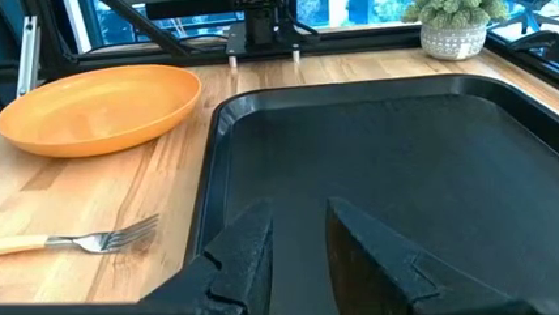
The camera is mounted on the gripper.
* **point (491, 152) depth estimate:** 41.9cm
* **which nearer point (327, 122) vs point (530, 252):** Point (530, 252)
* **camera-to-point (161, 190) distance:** 40.2cm
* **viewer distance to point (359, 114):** 51.3cm
